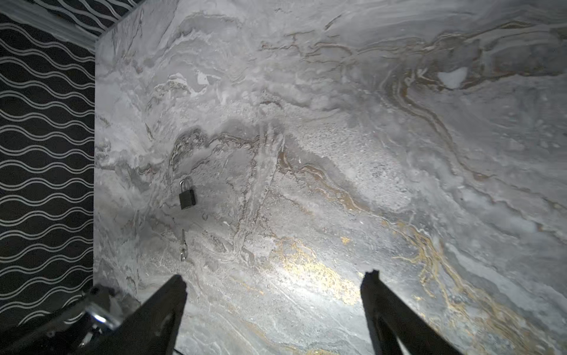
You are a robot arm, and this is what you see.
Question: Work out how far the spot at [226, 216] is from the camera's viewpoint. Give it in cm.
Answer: 32.8

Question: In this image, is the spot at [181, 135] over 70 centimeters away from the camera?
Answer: No

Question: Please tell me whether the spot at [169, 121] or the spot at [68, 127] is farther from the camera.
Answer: spot at [68, 127]

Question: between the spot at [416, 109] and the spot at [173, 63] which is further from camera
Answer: spot at [173, 63]

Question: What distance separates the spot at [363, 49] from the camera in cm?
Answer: 23.0

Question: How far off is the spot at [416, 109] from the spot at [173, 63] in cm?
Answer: 43.1

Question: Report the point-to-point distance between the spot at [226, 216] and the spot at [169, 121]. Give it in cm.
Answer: 22.9

